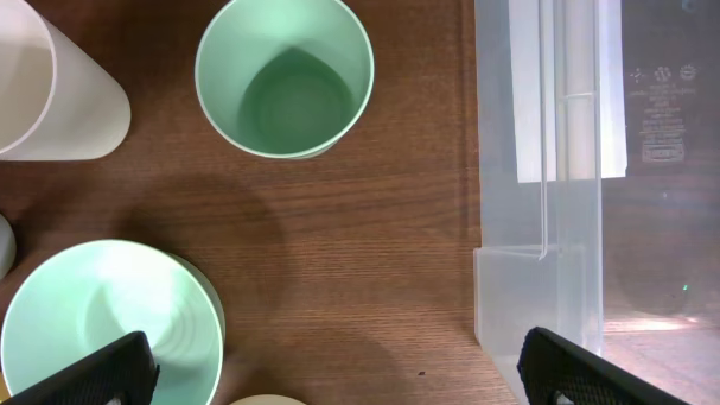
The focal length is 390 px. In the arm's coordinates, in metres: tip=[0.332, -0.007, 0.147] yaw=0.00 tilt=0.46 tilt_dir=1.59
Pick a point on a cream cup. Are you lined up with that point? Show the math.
Cream cup: pixel (32, 77)
Spot straight below the gripper: (341, 267)
Gap right in the picture ~ -0.188 m
Gap up in the picture ~ 0.115 m
Picture right, in the arm's axes = (cos(yaw), sin(yaw)) = (cos(0.00), sin(0.00)) = (1.000, 0.000)
Picture up, in the arm's axes = (-sin(yaw), cos(yaw)) = (0.000, 1.000)
Move = gap right * picture right + gap up * picture up = -0.188 * (1.000, 0.000) + 0.115 * (0.000, 1.000) = (-0.188, 0.115) m
New position = tip + move = (0.332, -0.007) + (-0.188, 0.115) = (0.144, 0.108) m
Length of the move = sqrt((-0.188)**2 + 0.115**2) = 0.220 m
Lined up (within 0.02 m)? 0.220 >= 0.02, so no
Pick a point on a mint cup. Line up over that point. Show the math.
Mint cup: pixel (284, 77)
Spot straight below the gripper: (341, 267)
Gap right in the picture ~ -0.038 m
Gap up in the picture ~ 0.121 m
Picture right, in the arm's axes = (cos(yaw), sin(yaw)) = (cos(0.00), sin(0.00)) = (1.000, 0.000)
Picture up, in the arm's axes = (-sin(yaw), cos(yaw)) = (0.000, 1.000)
Move = gap right * picture right + gap up * picture up = -0.038 * (1.000, 0.000) + 0.121 * (0.000, 1.000) = (-0.038, 0.121) m
New position = tip + move = (0.332, -0.007) + (-0.038, 0.121) = (0.294, 0.114) m
Length of the move = sqrt((-0.038)**2 + 0.121**2) = 0.127 m
Lined up already (within 0.02 m)? 0.127 >= 0.02, so no
